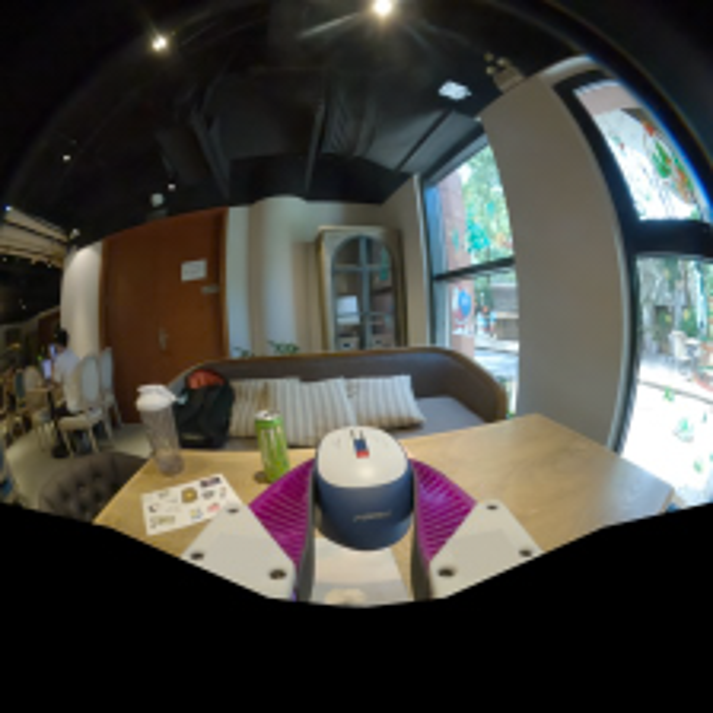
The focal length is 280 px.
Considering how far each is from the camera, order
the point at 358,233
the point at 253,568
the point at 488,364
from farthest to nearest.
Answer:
the point at 358,233, the point at 488,364, the point at 253,568

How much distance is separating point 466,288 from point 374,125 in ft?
4.872

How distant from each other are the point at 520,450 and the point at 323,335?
7.882 feet

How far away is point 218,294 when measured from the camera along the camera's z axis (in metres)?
2.857

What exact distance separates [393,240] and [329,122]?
1.568 meters

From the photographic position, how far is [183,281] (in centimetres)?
272.1

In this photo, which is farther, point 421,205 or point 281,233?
point 281,233

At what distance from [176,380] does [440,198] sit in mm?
2655

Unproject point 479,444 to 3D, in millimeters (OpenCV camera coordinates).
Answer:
(315, 228, 645)

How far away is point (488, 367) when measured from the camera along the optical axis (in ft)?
6.301

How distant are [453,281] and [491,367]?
2.724 feet

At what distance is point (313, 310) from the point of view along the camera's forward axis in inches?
118.16

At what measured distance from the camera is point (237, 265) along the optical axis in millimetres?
2825

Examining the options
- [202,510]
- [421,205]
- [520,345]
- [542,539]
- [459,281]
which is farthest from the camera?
[421,205]

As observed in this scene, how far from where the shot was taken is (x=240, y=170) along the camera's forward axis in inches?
95.24

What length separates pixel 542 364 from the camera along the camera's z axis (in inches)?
46.21

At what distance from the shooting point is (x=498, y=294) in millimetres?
1761

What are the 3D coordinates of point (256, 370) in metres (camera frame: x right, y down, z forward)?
(-0.606, 0.091, 1.604)

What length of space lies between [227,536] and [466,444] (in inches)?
26.96

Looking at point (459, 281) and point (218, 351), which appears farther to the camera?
point (218, 351)

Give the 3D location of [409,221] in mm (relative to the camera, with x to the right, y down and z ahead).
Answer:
(535, -1382, 2597)

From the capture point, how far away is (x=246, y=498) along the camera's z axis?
18.45 inches

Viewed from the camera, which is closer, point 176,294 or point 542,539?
point 542,539
